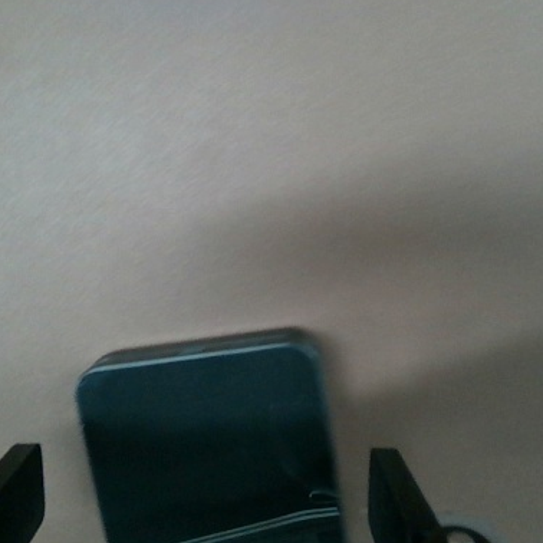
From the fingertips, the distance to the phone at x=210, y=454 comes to 0.6 centimeters.
